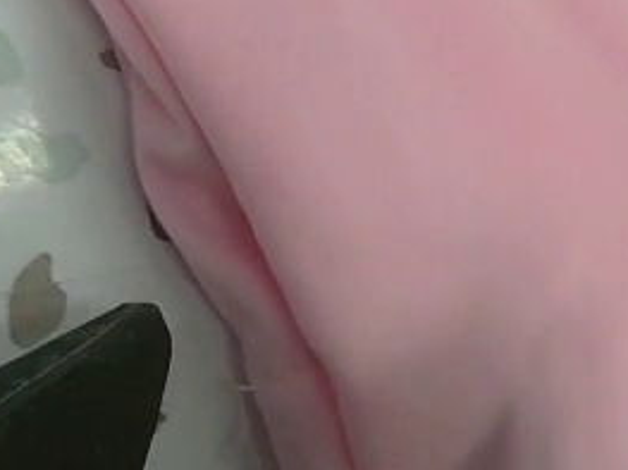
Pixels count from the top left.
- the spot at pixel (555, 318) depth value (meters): 0.174
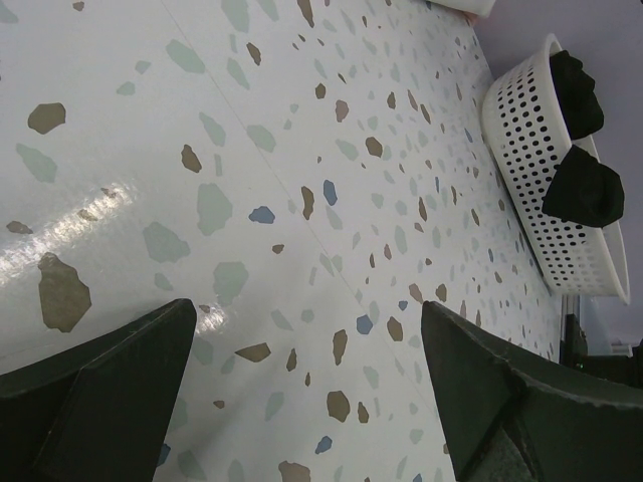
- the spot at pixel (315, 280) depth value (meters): 0.211
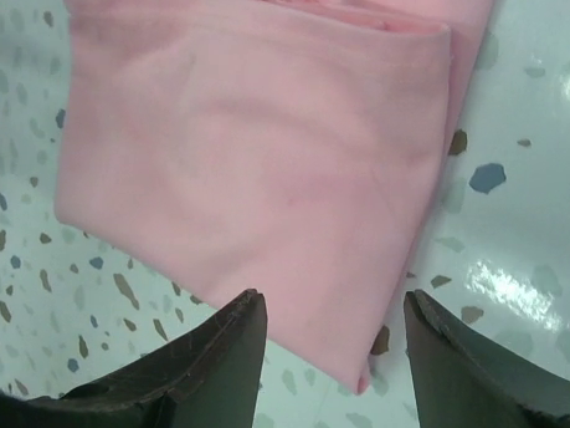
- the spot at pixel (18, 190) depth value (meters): 0.411
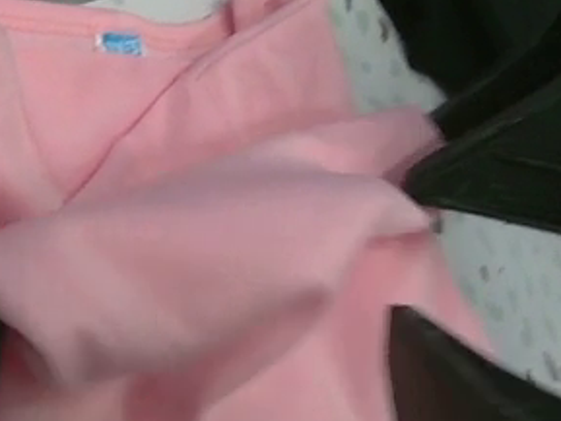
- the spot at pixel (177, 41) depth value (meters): 0.318
